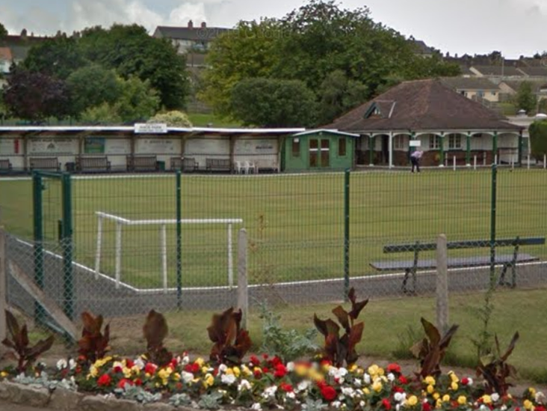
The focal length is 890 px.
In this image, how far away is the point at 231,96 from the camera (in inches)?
2763

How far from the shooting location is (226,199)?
2599 centimetres

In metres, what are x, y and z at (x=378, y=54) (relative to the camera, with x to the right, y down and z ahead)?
(8.96, -12.88, 75.87)

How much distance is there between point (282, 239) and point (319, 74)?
57726mm

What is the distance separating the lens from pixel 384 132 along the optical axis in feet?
186

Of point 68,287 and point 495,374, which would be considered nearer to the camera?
point 495,374

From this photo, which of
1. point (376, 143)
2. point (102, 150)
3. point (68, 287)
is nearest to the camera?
point (68, 287)

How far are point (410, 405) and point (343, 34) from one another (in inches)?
2881

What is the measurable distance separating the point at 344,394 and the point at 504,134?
5411cm

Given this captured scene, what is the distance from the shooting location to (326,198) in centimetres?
2742

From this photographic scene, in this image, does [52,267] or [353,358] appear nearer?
[353,358]

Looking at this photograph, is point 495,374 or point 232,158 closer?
point 495,374

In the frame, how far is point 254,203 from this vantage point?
985 inches

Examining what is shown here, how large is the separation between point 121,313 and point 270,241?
21.9 ft

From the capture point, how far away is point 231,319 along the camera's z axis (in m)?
7.83

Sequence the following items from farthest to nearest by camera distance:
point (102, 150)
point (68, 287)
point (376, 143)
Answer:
1. point (376, 143)
2. point (102, 150)
3. point (68, 287)

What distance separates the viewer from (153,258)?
15.8m

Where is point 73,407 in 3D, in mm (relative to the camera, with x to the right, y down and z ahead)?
(-1643, 1659, 7346)

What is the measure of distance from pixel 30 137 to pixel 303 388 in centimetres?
4300

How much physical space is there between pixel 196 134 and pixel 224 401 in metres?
43.8

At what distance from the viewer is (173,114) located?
2476 inches

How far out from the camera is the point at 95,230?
1897 centimetres

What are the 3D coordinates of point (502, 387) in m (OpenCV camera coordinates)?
(1.78, 1.41, 6.88)
